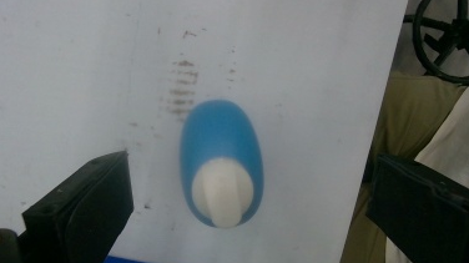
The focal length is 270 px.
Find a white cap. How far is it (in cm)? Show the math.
Location: (222, 185)
Edges: (200, 168), (244, 212)
Apparent span = sqrt((244 - 200)^2 + (212 - 168)^2) = 62 px
Real span ≈ 3.3 cm
Depth = focal length * real span / apparent span = 270 * 3.3 / 62 = 14.4 cm
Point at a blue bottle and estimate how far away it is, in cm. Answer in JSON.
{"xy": [221, 161], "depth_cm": 14.7}
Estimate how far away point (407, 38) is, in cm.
87.2
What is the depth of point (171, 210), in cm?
33.7
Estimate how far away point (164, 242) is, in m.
0.342
